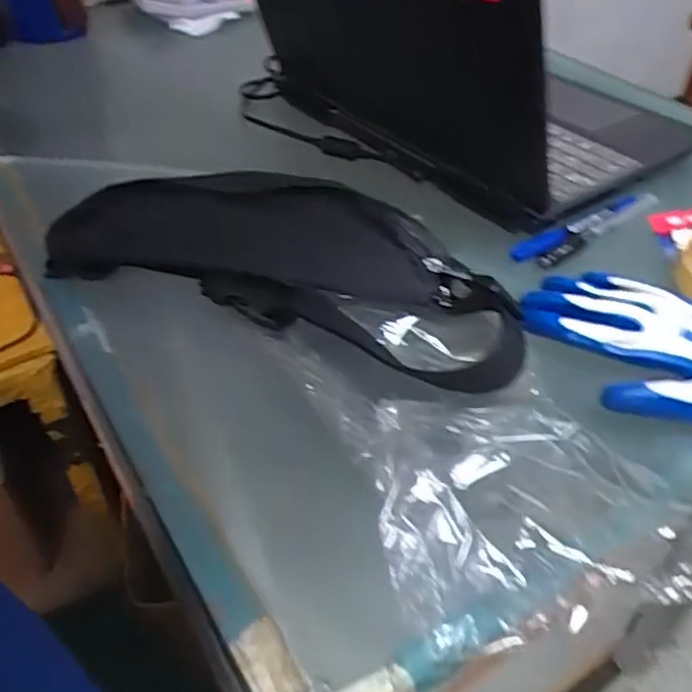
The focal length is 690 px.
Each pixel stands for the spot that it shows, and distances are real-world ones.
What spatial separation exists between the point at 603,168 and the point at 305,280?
0.286 m

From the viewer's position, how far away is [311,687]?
29.6 centimetres

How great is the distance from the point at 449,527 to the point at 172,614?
0.523 metres

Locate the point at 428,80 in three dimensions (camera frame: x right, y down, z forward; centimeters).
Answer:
(7.5, -24.1, 62.4)

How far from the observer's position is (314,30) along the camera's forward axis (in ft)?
2.152

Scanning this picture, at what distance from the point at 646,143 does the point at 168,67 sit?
0.602m

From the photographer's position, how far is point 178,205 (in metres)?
0.495

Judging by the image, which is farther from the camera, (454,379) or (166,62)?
(166,62)

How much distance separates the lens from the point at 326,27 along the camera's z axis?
640mm

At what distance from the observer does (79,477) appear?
83.5 centimetres

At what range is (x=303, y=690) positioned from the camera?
0.966 feet

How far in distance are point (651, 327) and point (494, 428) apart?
0.424 ft

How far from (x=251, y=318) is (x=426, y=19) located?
11.06 inches

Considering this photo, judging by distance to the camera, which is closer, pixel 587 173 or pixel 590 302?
pixel 590 302

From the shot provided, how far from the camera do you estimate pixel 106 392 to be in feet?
1.407

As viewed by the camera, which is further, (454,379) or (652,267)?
(652,267)

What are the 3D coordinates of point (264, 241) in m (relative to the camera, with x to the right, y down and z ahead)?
(-0.056, -0.072, 0.470)

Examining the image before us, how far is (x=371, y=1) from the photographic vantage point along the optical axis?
546 mm

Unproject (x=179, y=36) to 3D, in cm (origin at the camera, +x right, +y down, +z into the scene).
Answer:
(-21.8, -40.6, 89.8)

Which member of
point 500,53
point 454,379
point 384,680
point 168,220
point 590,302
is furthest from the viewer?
point 500,53

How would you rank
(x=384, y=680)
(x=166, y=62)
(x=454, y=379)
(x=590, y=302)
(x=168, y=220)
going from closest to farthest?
(x=384, y=680) < (x=454, y=379) < (x=590, y=302) < (x=168, y=220) < (x=166, y=62)

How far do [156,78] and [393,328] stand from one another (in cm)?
64.2

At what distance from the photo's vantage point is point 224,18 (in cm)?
87.7
